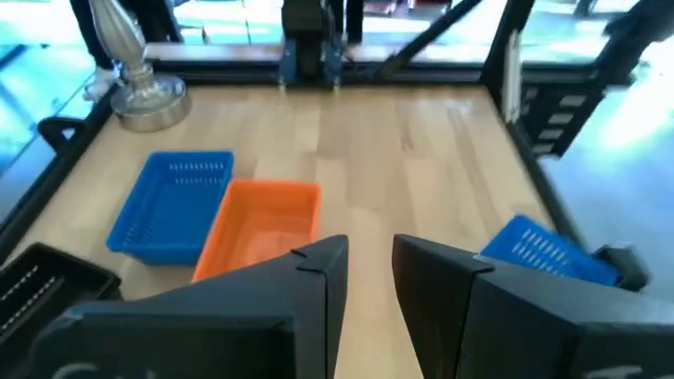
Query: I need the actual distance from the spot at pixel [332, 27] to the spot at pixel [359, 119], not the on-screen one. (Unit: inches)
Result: 7
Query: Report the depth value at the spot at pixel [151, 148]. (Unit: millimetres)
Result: 573
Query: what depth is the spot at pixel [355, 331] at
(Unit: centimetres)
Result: 38
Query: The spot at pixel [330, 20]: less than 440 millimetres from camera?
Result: nope
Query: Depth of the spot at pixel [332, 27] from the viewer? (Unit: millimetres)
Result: 608
